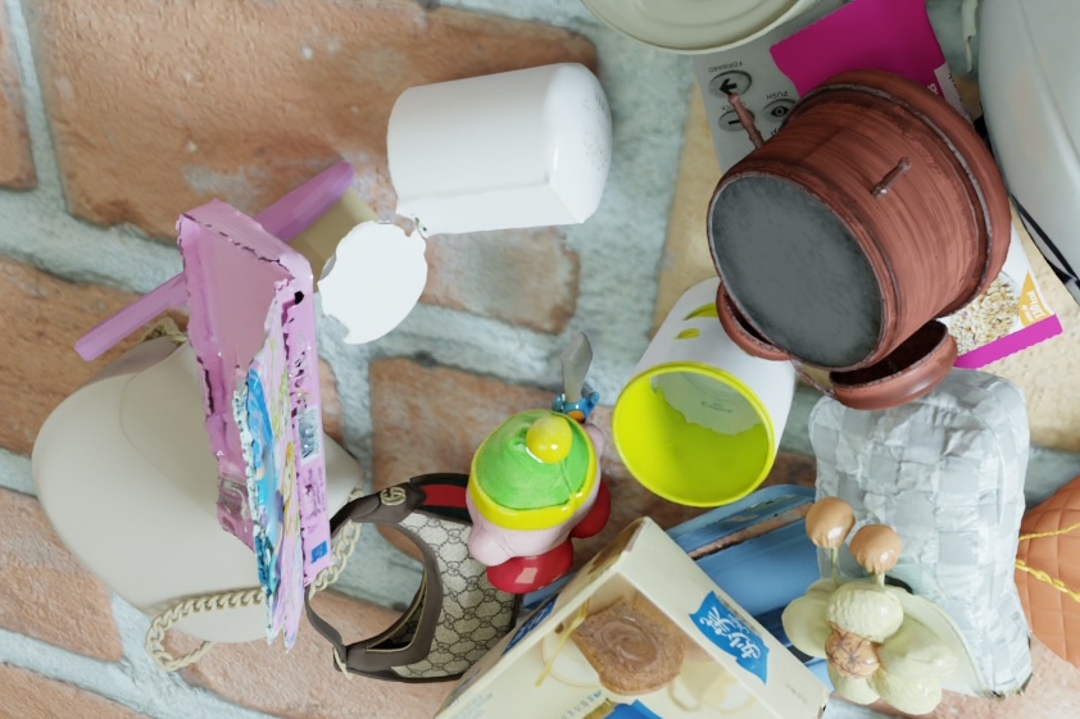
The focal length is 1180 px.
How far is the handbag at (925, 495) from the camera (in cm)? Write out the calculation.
Opposite edges: (966, 370), (966, 693)
True size across the line of sight: about 16.3 cm
Apparent size = 693 - 370 = 323 px
Depth = focal length * true size / apparent size = 1180 * 16.3 / 323 = 59.5 cm
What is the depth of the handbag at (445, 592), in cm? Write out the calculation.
Opposite edges: (306, 607), (520, 607)
True size across the line of sight: about 14.1 cm
Apparent size = 520 - 306 = 214 px
Depth = focal length * true size / apparent size = 1180 * 14.1 / 214 = 77.7 cm
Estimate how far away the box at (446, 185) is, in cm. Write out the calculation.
Opposite edges: (318, 281), (611, 115)
True size across the line of sight: about 17.0 cm
Apparent size = sqrt((611 - 318)^2 + (281 - 115)^2) = 337 px
Depth = focal length * true size / apparent size = 1180 * 17.0 / 337 = 59.5 cm
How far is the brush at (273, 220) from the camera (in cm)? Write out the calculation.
Opposite edges: (72, 348), (361, 202)
True size across the line of sight: about 19.2 cm
Apparent size = sqrt((361 - 72)^2 + (348 - 202)^2) = 324 px
Depth = focal length * true size / apparent size = 1180 * 19.2 / 324 = 69.9 cm
